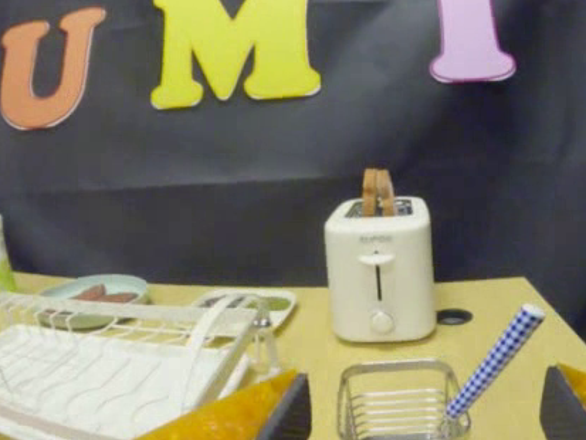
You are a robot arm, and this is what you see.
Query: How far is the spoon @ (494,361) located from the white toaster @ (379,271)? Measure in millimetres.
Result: Looks like 285 millimetres.
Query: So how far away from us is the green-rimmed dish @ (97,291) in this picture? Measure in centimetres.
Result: 74.3 centimetres or so.
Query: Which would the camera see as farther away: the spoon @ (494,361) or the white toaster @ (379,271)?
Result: The white toaster is farther.
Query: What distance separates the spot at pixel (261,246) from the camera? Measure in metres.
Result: Around 0.881 metres.
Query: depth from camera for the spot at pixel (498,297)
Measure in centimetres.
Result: Looks like 60.6 centimetres.
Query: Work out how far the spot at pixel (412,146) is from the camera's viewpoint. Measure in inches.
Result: 31.9 inches from the camera.
